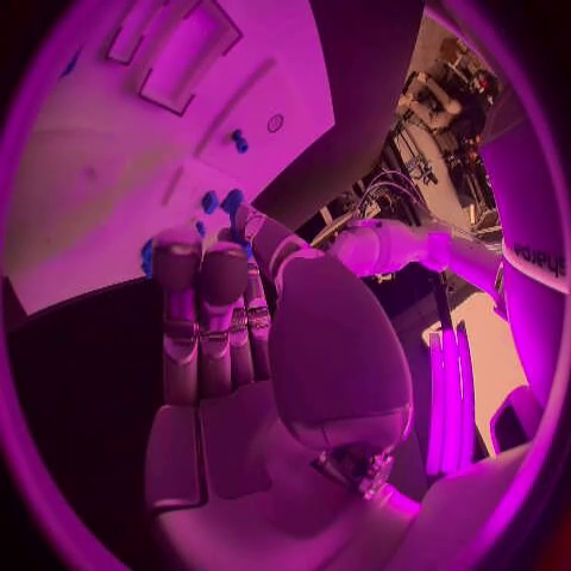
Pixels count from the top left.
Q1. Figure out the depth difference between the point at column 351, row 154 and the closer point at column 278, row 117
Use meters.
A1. 0.195 m.

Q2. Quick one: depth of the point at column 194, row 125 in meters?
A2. 0.109 m.

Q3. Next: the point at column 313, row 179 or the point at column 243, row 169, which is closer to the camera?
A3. The point at column 243, row 169.

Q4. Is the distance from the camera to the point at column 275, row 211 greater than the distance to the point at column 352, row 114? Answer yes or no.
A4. Yes.

